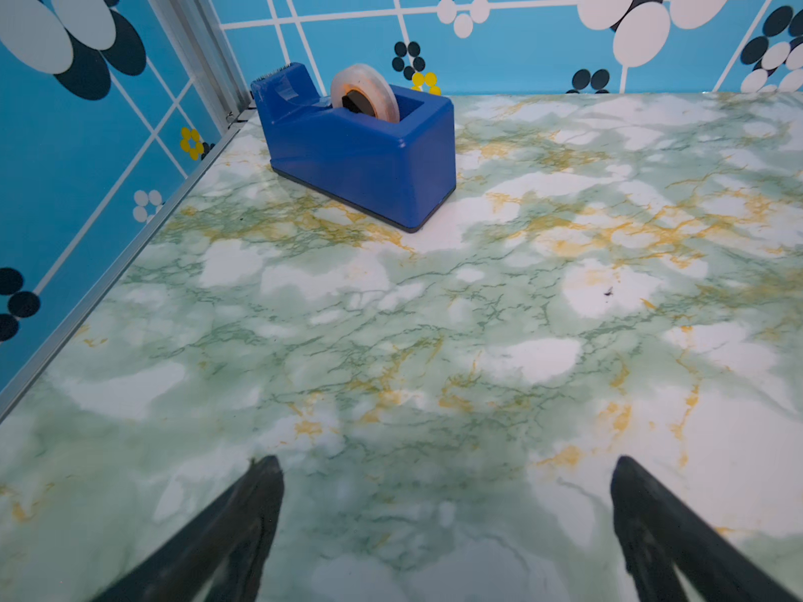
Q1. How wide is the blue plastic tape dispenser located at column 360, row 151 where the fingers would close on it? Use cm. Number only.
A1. 9.7

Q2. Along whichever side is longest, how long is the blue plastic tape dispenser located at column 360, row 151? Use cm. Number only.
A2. 17.6

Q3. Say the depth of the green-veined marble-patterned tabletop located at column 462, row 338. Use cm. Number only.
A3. 20.0

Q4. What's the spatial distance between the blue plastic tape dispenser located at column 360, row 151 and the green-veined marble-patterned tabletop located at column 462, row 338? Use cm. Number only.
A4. 13.8

